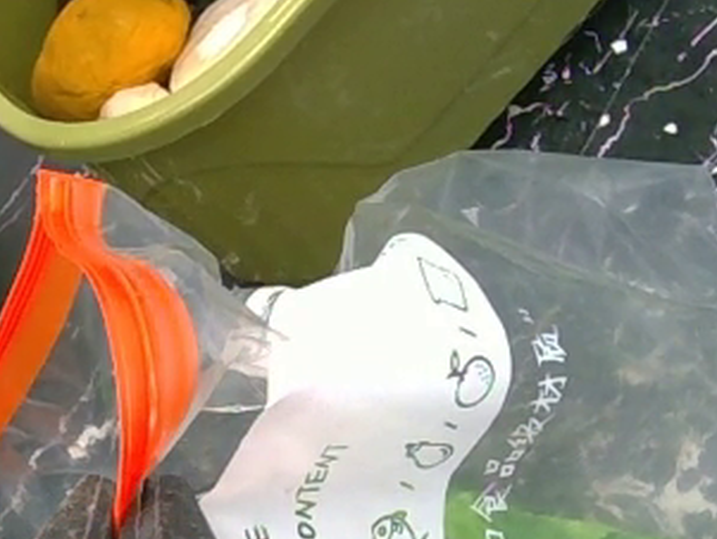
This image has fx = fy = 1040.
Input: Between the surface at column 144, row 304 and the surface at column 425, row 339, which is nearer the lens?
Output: surface at column 144, row 304
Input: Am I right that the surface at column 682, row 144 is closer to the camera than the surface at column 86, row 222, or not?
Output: No
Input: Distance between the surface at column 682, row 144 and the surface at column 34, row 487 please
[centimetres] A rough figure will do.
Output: 33
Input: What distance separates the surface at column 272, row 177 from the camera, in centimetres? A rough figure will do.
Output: 37
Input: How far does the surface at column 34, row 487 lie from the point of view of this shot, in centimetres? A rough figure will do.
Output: 19
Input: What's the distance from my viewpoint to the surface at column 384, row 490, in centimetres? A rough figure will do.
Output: 17
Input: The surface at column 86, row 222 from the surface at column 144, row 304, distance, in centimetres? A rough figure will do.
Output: 4
